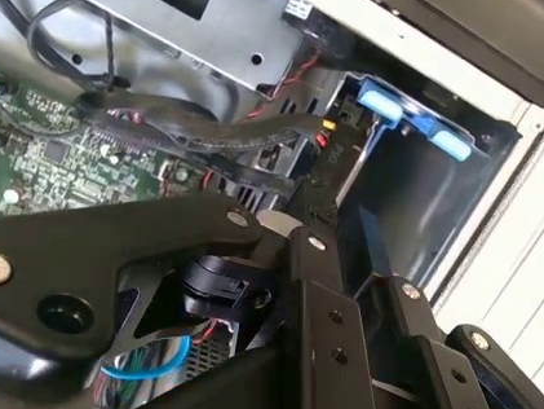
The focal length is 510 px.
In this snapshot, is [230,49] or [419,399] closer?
[419,399]

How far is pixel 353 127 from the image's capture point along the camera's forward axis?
19.5cm

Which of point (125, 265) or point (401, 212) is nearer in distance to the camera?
point (125, 265)

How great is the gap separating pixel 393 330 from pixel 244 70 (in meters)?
0.161

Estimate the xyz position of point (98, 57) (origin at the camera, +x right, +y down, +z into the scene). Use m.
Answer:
(-0.101, -0.086, 0.317)

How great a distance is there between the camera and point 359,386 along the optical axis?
76 millimetres

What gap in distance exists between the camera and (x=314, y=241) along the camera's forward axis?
0.123 metres

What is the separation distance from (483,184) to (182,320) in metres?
0.140

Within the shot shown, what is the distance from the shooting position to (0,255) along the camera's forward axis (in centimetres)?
7.4

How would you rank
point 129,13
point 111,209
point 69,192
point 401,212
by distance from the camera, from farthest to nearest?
1. point 69,192
2. point 401,212
3. point 129,13
4. point 111,209

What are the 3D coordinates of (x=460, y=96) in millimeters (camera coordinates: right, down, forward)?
(66, -38, 177)

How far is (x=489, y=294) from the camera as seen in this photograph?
39.3 cm

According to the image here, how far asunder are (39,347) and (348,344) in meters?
0.047

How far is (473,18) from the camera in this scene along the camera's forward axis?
169 millimetres

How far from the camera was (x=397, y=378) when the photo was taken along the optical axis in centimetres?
9.7

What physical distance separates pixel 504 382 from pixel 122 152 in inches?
10.64

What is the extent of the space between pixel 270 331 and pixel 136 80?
0.254 m

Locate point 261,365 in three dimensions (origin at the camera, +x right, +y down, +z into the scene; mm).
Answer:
(-2, 26, 83)

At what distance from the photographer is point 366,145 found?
0.202 m

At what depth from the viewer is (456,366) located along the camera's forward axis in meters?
0.090

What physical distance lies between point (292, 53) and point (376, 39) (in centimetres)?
7.3

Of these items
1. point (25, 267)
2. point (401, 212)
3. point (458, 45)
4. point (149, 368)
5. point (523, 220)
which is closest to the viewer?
point (25, 267)

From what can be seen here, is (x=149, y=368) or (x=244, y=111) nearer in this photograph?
(x=149, y=368)
